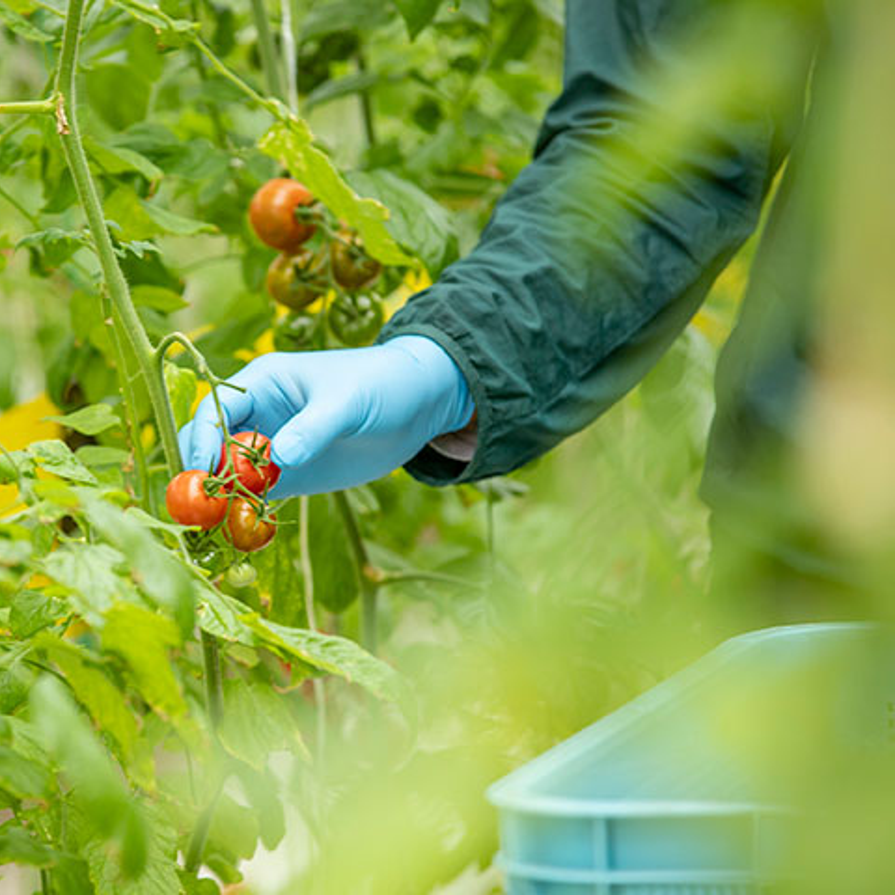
Query: Compute the depth of the blue nitrile glove near (338, 411) in camera coordinates. Answer in feet.
Result: Close to 3.8 ft.
Query: Camera distance of the tomato cluster near (314, 271) (feet)?
Result: Looks like 4.3 ft.
Query: Estimate depth: the spot at pixel (890, 77). Answer in feet.
Result: I'd estimate 1.7 ft.
Query: Judging from the image, how far is the blue nitrile glove near (338, 411) from the tomato cluster near (314, 271) (feet)?
Result: It comes to 0.6 ft.
Query: Judging from the image, how far is the spot at pixel (713, 181) from the spot at pixel (662, 271) (feet)?
Result: It's about 0.2 ft.
